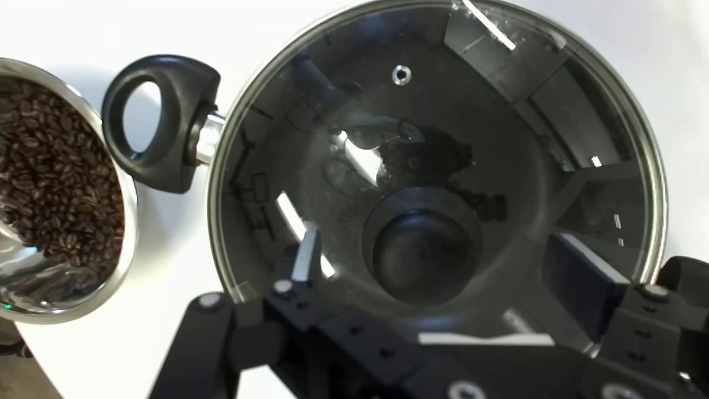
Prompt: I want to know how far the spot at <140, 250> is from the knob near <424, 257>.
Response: Approximately 0.296 m.

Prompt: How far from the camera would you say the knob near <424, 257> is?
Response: Depth: 0.175 m.

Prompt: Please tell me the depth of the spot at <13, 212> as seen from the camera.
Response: Approximately 0.344 m.

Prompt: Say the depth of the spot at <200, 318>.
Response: Depth: 0.101 m.

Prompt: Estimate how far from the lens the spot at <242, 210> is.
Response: Somewhere near 0.262 m.

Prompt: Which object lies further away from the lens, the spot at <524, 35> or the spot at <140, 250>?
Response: That would be the spot at <140, 250>.

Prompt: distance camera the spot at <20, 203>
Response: Estimated at 0.343 m.

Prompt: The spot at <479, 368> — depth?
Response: It's roughly 0.088 m from the lens.

